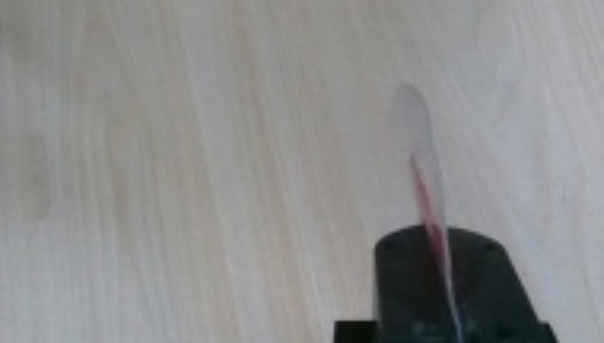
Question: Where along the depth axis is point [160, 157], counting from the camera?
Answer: ~298 millimetres

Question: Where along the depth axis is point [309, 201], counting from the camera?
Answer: ~288 millimetres

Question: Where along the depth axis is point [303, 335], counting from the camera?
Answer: ~267 millimetres

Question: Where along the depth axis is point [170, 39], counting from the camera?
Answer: ~319 millimetres

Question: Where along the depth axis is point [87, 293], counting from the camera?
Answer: ~276 millimetres

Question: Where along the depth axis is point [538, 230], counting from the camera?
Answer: ~281 millimetres

